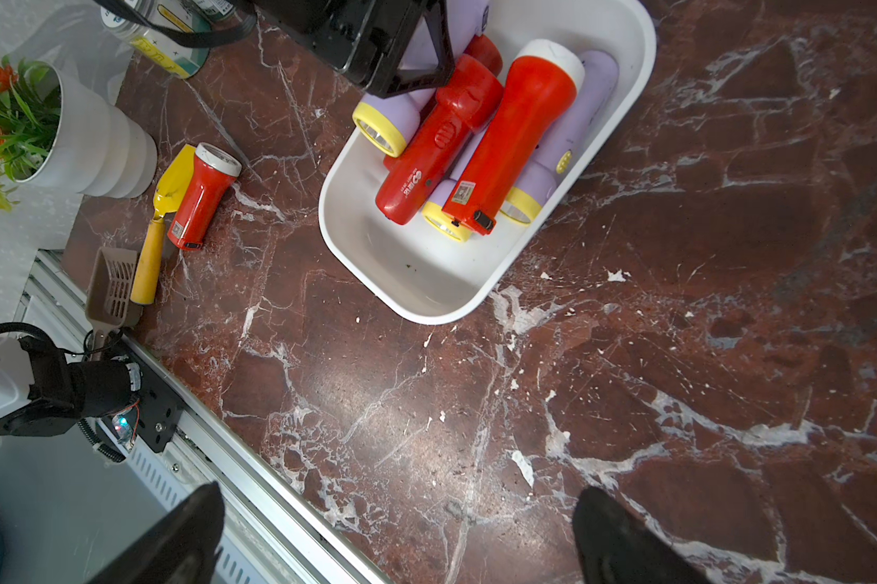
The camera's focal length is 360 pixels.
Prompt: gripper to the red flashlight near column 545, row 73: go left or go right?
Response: Right.

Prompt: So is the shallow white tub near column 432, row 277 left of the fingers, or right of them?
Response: Right.

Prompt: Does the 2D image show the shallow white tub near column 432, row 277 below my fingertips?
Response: No.

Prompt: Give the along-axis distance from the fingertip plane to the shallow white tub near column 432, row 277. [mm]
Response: 239 mm.

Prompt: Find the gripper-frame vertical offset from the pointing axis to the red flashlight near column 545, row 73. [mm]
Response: 106 mm up.

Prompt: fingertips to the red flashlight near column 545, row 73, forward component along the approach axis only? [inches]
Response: 7.9 in.

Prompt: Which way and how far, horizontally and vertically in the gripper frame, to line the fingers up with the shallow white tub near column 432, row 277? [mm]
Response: 33 mm to the right and 43 mm down.

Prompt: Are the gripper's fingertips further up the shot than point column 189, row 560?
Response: Yes.

